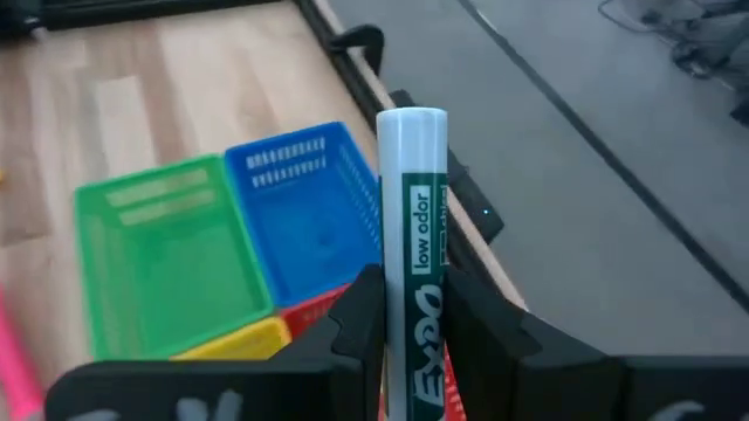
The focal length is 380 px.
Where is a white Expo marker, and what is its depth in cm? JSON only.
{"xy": [412, 128], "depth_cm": 8.9}
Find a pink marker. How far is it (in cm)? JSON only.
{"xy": [25, 397], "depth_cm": 25.4}
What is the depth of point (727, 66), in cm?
216.4
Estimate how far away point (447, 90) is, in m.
1.801
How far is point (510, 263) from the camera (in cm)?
136.2
